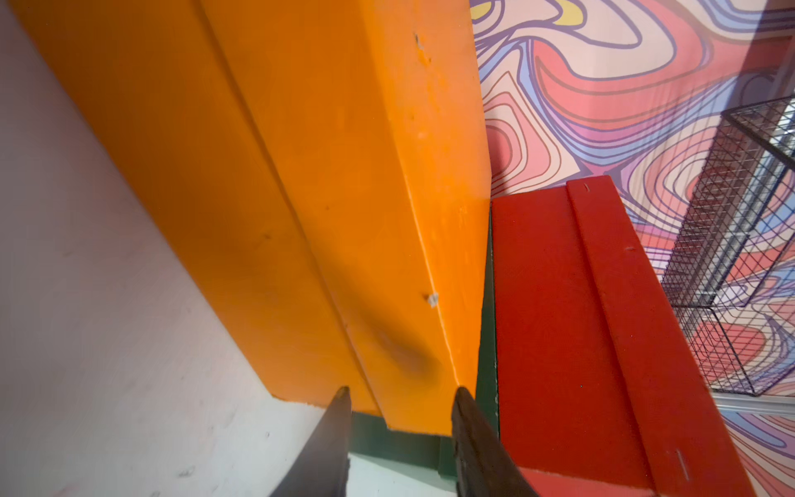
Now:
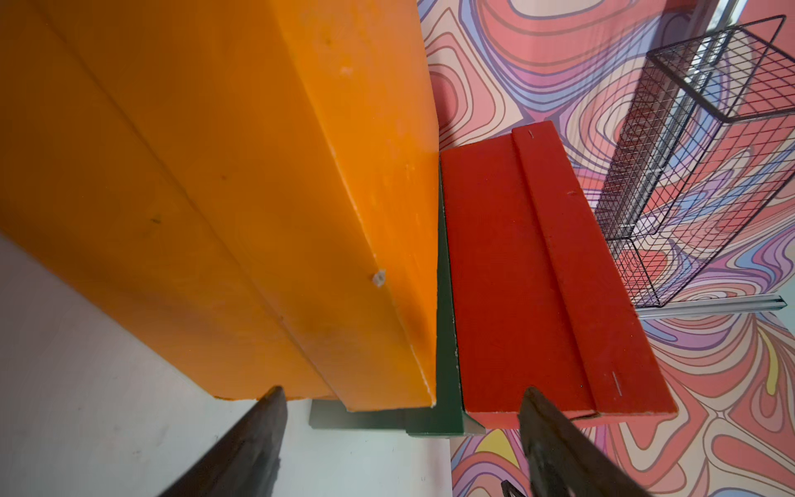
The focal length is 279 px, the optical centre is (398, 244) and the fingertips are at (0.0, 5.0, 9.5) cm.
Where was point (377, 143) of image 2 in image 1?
[436, 191]
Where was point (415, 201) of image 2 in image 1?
[464, 242]
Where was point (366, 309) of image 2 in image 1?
[415, 328]
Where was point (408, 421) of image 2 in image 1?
[440, 460]
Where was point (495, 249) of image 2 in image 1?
[544, 298]
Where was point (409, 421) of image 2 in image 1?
[441, 461]
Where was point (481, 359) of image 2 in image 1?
[523, 410]
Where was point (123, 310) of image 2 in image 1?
[224, 305]
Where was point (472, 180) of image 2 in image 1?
[522, 228]
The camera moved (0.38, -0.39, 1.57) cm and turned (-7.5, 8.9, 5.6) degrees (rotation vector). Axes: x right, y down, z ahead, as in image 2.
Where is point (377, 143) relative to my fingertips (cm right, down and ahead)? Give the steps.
Match in image 1: (436, 191)
Lens distortion: small
With the camera's turn undone = (436, 191) rotated by (7.5, -8.9, -5.6) degrees = (386, 151)
Shift in x = 386 - 377 = 9 px, too small to triangulate
Depth by eye ≈ 8.6 cm
Right of the camera ≈ -0.7 cm
Down from the camera ≈ -2.9 cm
From the fingertips = (right, down, depth) - fingertips = (-0.7, -2.9, 8.6) - (0.0, 5.0, 9.5) = (-0.7, -7.9, -0.9) cm
Between the fingers? no
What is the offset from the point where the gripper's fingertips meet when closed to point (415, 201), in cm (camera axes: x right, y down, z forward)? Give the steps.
Match in image 1: (464, 242)
Lens distortion: small
With the camera's turn undone = (464, 242) rotated by (7.5, -8.9, -5.6) degrees = (418, 201)
Shift in x = 418 - 415 = 3 px, too small to triangulate
Depth by eye ≈ 13.3 cm
Right of the camera ≈ 0.8 cm
Down from the camera ≈ -1.9 cm
From the fingertips = (right, down, depth) - fingertips = (0.8, -1.9, 13.3) - (0.0, 5.0, 9.5) = (0.8, -6.9, 3.8) cm
Between the fingers? no
